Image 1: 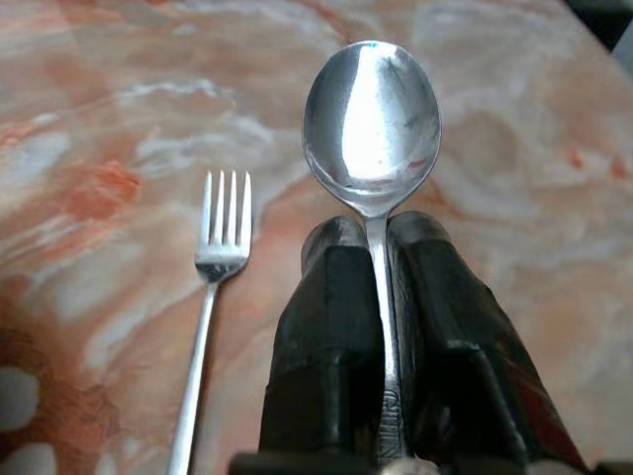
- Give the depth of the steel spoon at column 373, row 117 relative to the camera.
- about 119mm
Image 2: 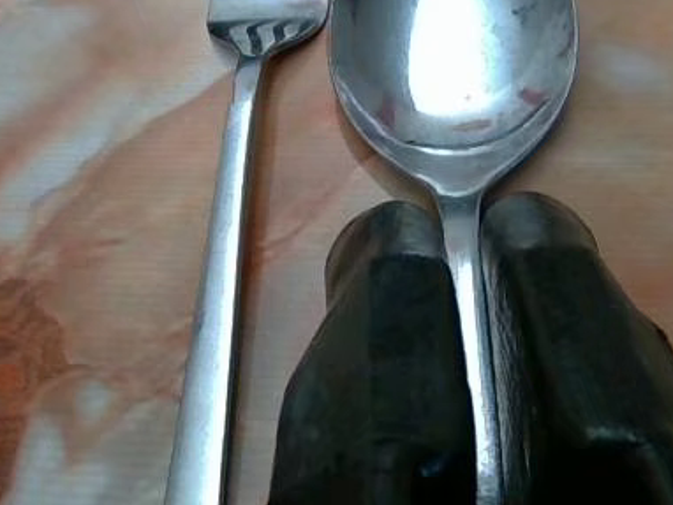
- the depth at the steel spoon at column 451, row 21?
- about 122mm
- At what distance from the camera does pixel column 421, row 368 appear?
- about 65mm
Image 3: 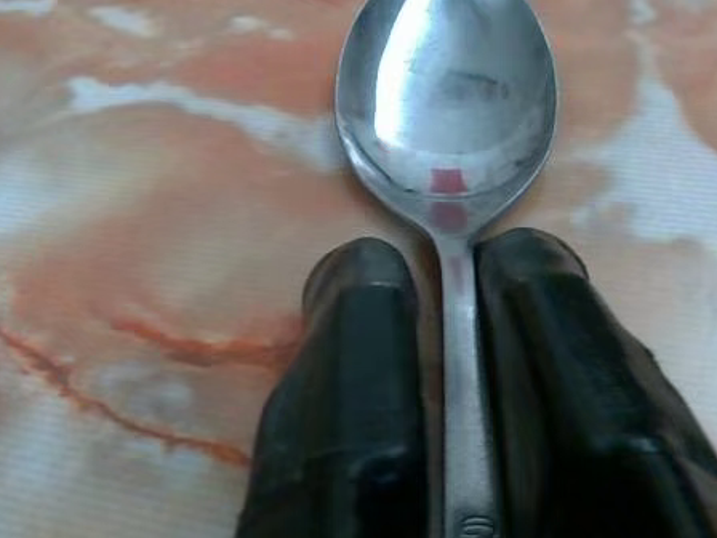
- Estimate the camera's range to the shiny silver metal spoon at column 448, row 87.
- about 130mm
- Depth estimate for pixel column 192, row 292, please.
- about 114mm
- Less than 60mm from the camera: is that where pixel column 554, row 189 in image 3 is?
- no
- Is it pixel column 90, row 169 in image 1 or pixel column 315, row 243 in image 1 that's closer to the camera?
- pixel column 315, row 243 in image 1
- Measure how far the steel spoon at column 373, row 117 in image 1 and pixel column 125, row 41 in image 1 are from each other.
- about 291mm
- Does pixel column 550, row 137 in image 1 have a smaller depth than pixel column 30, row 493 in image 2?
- no
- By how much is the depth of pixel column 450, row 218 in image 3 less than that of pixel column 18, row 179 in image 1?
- 97mm
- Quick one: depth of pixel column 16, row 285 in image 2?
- about 116mm
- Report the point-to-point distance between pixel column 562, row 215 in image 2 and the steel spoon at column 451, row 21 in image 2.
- about 43mm
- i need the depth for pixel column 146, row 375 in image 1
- about 146mm
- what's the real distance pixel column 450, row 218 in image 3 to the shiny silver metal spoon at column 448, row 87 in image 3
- about 30mm
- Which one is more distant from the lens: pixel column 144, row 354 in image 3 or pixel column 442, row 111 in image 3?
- pixel column 442, row 111 in image 3
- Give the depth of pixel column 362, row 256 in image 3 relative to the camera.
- about 103mm
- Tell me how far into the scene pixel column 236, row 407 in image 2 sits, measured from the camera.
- about 100mm
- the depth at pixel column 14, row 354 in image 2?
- about 110mm
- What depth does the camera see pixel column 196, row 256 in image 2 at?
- about 113mm
